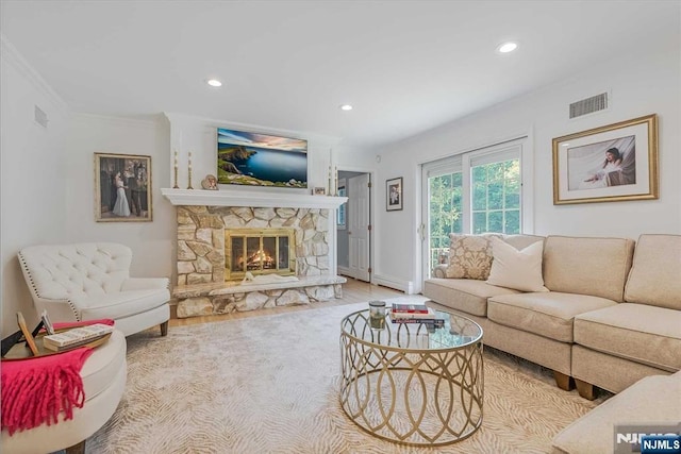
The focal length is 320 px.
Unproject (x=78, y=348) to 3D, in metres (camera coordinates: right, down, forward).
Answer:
(-1.26, 0.58, 1.52)

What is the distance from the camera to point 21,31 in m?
2.13

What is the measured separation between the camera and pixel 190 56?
2.49 metres

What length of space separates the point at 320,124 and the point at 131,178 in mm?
2483

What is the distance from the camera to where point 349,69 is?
2707mm

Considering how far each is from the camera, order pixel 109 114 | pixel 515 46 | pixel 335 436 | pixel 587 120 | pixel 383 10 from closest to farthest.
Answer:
pixel 335 436
pixel 383 10
pixel 515 46
pixel 587 120
pixel 109 114

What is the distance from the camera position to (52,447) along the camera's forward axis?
1.24 meters

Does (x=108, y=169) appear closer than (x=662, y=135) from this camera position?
No

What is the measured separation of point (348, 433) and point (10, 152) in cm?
314

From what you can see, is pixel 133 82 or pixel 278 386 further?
pixel 133 82

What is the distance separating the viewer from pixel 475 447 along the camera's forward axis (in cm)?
148

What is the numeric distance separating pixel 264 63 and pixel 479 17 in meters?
1.62

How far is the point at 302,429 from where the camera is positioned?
1.62 m

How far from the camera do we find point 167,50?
239 centimetres

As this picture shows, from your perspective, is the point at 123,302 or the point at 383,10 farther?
the point at 123,302

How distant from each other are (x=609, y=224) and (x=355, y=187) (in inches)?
162

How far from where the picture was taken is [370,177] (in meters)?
5.68

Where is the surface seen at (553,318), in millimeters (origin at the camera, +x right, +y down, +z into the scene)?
(1327, 569, 1971)

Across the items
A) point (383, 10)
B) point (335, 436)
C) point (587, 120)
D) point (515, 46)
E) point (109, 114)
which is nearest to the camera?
point (335, 436)

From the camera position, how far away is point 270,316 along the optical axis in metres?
3.67

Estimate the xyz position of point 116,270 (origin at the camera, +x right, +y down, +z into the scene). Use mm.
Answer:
(-2129, 415, 3012)

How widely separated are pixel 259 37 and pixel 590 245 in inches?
115

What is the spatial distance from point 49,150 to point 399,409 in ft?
13.0
